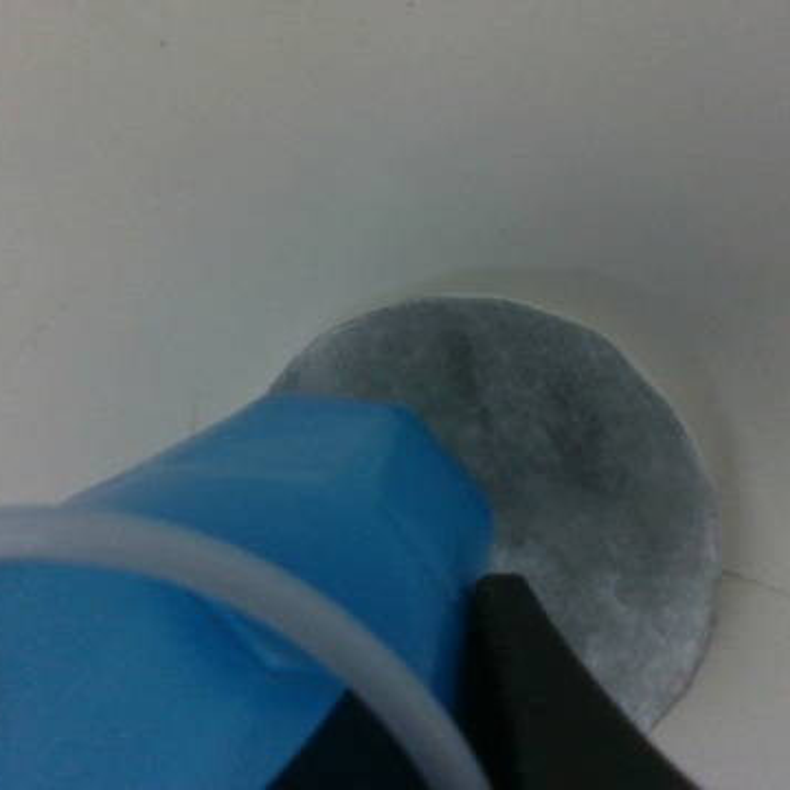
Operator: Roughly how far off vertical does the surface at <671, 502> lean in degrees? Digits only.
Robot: 85
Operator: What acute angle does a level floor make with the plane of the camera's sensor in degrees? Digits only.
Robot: 11
